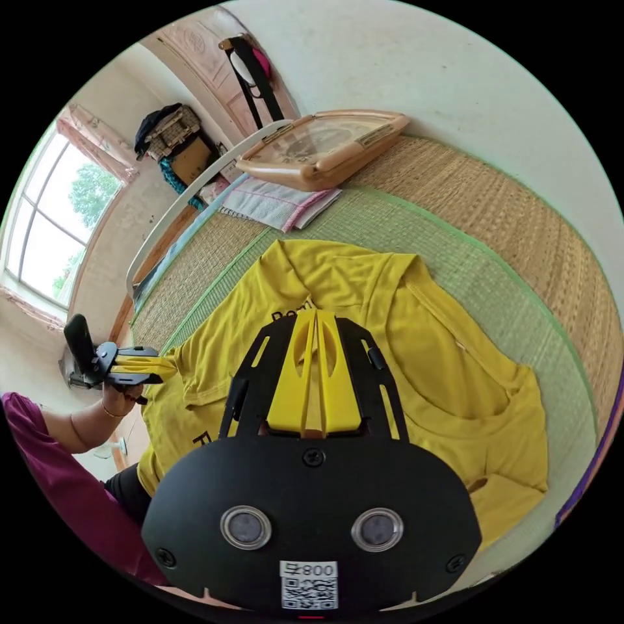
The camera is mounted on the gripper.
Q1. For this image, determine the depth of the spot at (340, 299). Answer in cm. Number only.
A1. 26.4

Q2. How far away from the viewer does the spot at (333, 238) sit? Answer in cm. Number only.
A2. 30.7

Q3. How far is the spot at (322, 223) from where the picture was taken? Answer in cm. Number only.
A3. 32.7

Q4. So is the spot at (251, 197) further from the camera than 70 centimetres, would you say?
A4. No

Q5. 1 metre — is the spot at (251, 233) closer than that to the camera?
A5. Yes

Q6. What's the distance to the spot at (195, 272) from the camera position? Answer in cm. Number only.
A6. 44.4

